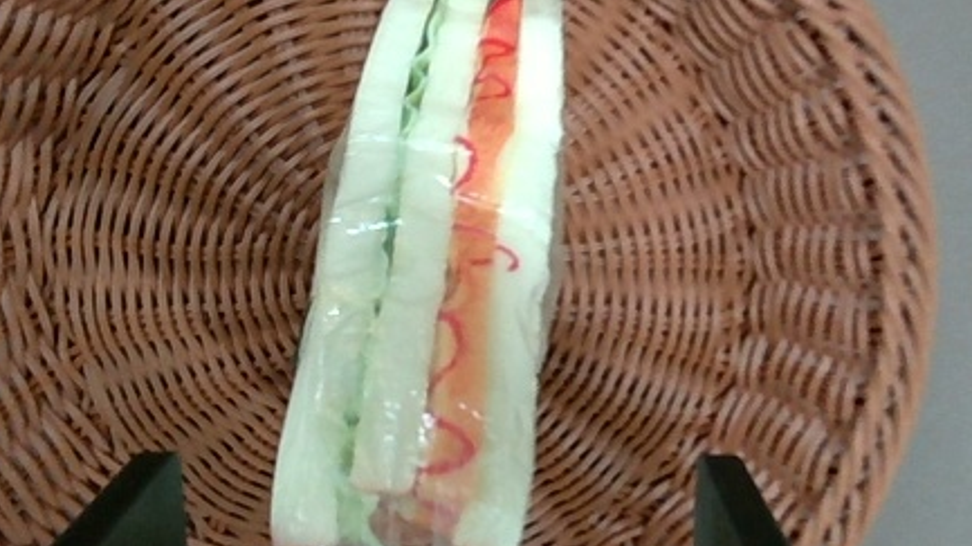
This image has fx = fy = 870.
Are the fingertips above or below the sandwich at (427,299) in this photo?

below

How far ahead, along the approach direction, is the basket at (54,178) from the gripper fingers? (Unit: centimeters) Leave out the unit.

11.1

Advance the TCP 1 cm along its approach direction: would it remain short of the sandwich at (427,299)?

yes

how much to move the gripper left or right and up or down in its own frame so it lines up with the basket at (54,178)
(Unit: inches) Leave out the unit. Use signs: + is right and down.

[-5.0, -1.5]

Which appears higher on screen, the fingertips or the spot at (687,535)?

the fingertips

